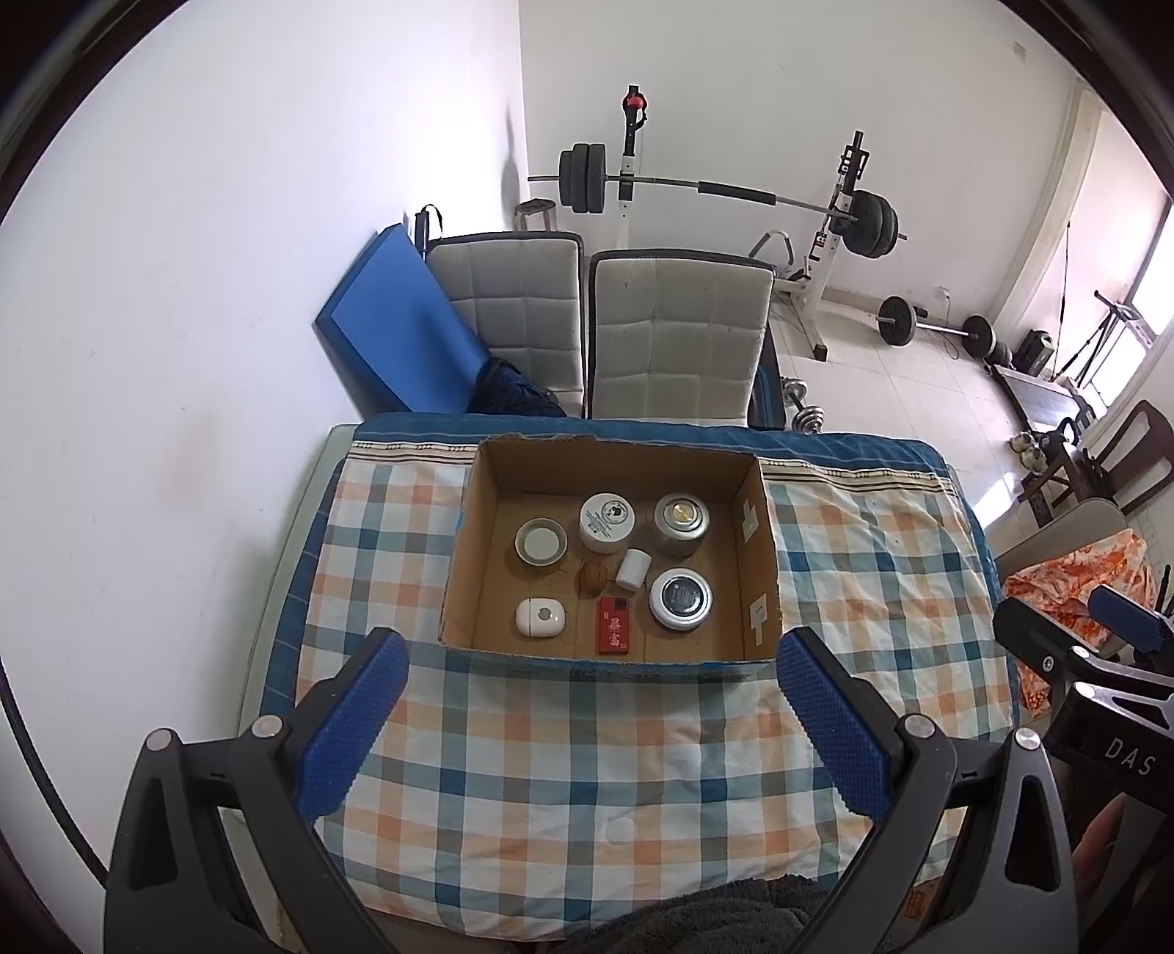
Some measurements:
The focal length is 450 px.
In the camera's frame, moving the black-lidded tin at <681, 599> to where the red box at <613, 624> is takes 0.078 meters to the left, 0.031 meters down and 0.006 meters forward.
The move from the white case at <540, 615> to the white jar at <606, 519> in camera left/right, up/down and forward/back is 0.077 meters to the right, 0.106 meters up and 0.052 meters forward.
In this picture, the open cardboard box at <756, 588> is positioned, with respect to the white case at <540, 615>, to the right.
In camera directions, the red box at <613, 624> must be moved to the small white bottle at <633, 569> by 0.025 meters to the right, 0.062 meters up and 0.023 meters forward.
